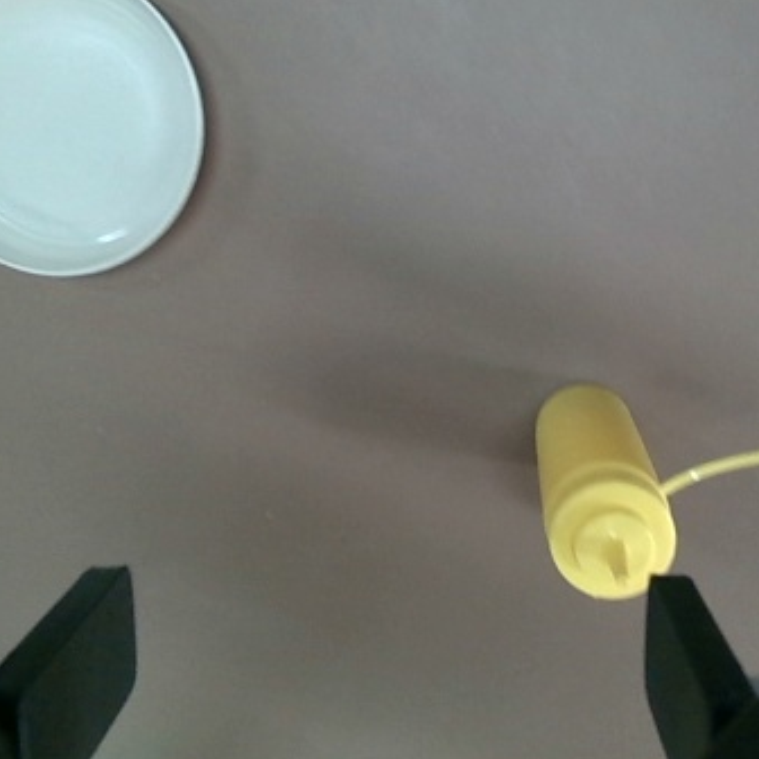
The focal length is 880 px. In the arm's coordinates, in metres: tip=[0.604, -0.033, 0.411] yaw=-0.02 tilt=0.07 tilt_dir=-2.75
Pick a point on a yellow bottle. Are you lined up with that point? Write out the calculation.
Yellow bottle: at (602, 493)
Where the gripper would land: (471, 278)
Error right in the picture ≈ 0.068 m
Error up in the picture ≈ -0.084 m
Picture right, in the arm's axes = (cos(yaw), sin(yaw)) = (cos(-0.02), sin(-0.02)) = (1.000, -0.020)
Picture up, in the arm's axes = (-sin(yaw), cos(yaw)) = (0.020, 1.000)
Move = error right × picture right + error up × picture up = 0.068 × (1.000, -0.020) + (-0.084) × (0.020, 1.000) = (0.066, -0.085) m
Target = tip + move = (0.604, -0.033) + (0.066, -0.085) = (0.670, -0.118) m
Length of the move = √(0.066² + (-0.085)²) = 0.108 m
Lined up (within 0.02 m)? 0.108 ≥ 0.02, so no
